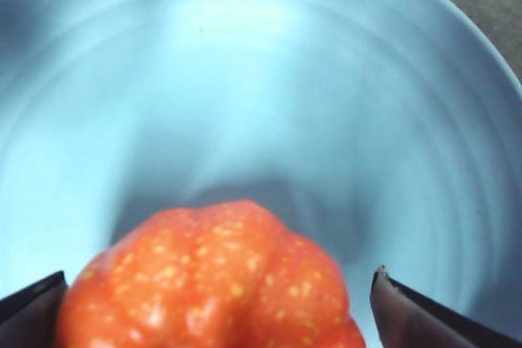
1. How far are the pincers' tips from the pumpkin at column 209, row 327? Roughly is fine. Spell it out.
four centimetres
2. Forward gap along the gripper's axis between gripper tips and the plate at column 195, row 95? Roughly is fine. Spell it out.
four centimetres
3. What's the planar correction from the current tool axis to the plate at column 195, row 95? Roughly is fine. Spell it out.
left: one centimetre, up: five centimetres
